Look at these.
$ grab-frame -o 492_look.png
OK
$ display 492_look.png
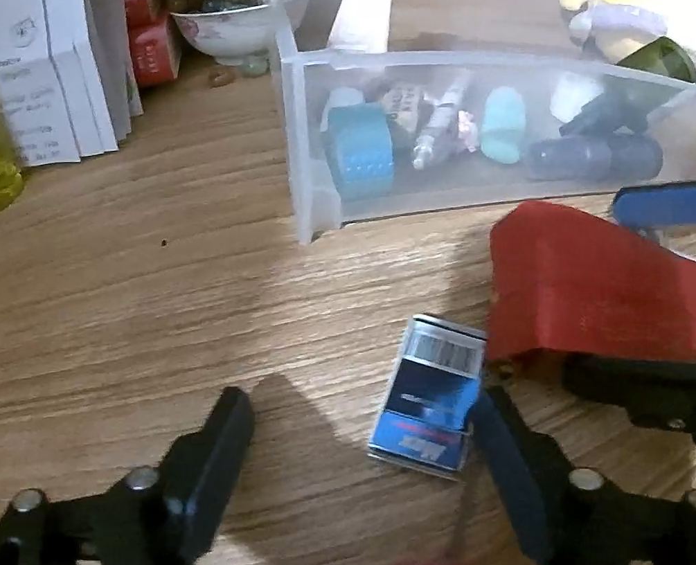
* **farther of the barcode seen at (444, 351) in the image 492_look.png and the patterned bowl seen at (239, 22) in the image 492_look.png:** patterned bowl
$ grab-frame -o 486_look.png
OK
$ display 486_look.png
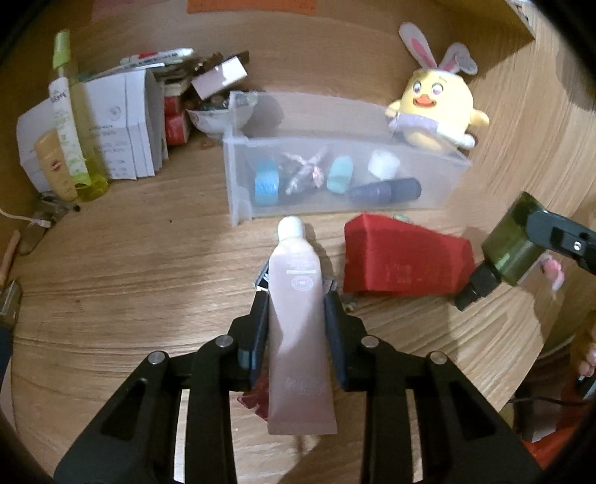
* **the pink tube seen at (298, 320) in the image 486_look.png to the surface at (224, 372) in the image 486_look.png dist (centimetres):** 4.8
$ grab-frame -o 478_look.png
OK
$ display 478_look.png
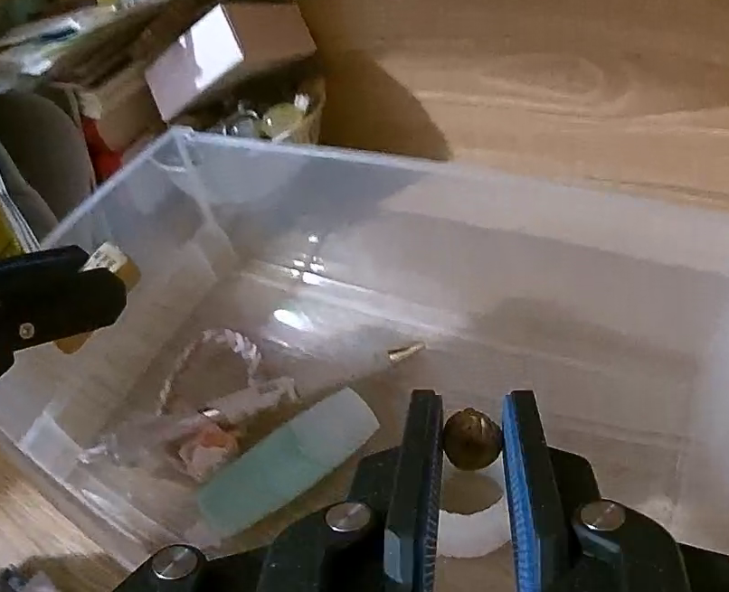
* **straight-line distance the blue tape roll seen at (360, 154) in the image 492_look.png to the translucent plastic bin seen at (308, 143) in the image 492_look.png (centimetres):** 2.0
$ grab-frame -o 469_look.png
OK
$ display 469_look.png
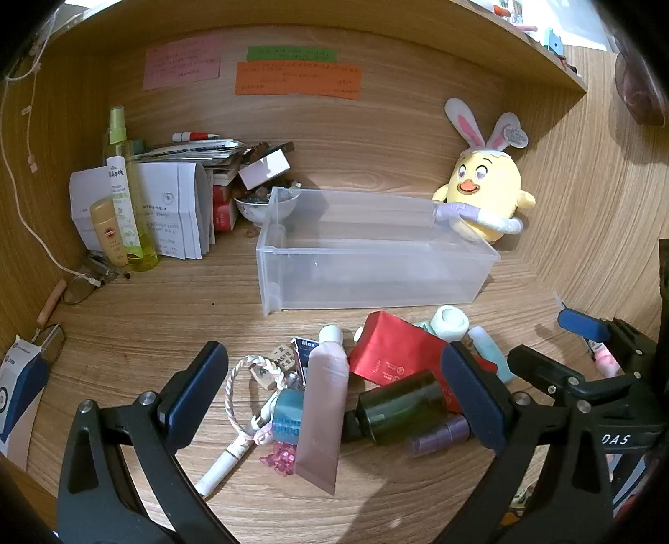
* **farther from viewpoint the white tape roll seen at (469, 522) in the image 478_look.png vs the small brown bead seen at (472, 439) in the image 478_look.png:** white tape roll
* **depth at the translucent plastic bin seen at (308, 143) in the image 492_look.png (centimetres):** 13.3
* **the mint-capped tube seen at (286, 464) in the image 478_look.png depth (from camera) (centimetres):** 18.8
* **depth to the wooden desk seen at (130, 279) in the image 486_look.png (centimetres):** 14.0
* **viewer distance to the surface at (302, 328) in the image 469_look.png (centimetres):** 24.3
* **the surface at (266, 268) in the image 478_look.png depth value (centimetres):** 28.5
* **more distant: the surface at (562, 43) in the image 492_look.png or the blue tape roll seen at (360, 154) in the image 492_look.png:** surface at (562, 43) in the image 492_look.png
